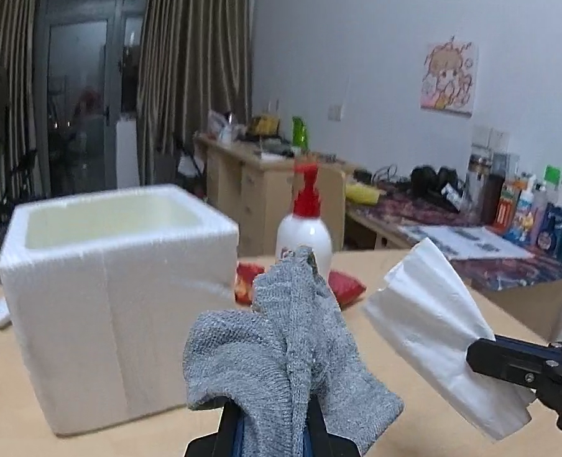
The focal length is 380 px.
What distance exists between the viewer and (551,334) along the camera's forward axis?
95.9 centimetres

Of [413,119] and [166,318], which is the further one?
[413,119]

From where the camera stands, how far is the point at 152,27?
311.3cm

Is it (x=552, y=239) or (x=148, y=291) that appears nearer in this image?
(x=148, y=291)

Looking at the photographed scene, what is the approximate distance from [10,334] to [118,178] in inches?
134.29

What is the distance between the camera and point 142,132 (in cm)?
335.9

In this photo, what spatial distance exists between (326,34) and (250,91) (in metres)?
1.468

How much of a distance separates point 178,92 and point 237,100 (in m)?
0.573

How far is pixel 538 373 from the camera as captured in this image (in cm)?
14.5

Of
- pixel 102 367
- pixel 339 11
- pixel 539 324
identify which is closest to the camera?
pixel 102 367

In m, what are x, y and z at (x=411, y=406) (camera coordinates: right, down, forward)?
(0.130, 0.168, 0.328)

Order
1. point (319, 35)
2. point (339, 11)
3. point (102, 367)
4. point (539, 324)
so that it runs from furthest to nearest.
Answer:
point (319, 35) > point (339, 11) > point (539, 324) > point (102, 367)

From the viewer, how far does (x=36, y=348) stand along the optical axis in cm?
21.6

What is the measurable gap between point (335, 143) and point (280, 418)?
2244mm

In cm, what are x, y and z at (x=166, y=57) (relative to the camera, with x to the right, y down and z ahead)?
(-103.1, -164.5, 323.0)

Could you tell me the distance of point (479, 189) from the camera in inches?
43.11

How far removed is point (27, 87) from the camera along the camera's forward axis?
9.166ft

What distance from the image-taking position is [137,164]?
349.3 centimetres

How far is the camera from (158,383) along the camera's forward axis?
0.924 ft

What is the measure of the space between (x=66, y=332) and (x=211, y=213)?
15.2cm

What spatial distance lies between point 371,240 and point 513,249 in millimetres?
458

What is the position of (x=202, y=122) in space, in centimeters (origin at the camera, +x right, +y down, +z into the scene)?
(-73.3, -103.2, 353.2)
